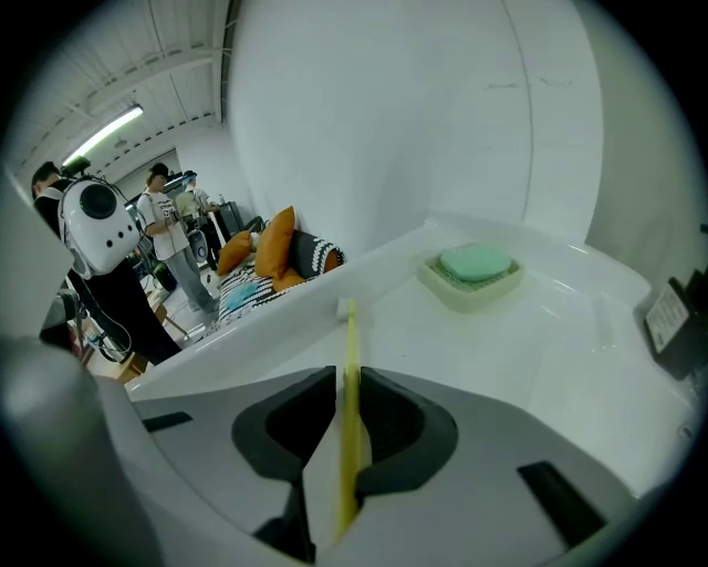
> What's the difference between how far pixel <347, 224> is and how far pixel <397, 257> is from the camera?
It's 316 millimetres farther away.
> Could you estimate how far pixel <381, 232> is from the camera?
The camera is 418 millimetres from pixel <381, 232>.
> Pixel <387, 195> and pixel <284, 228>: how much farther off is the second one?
It's 500 millimetres farther away.
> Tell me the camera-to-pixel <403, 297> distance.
170 millimetres or so.
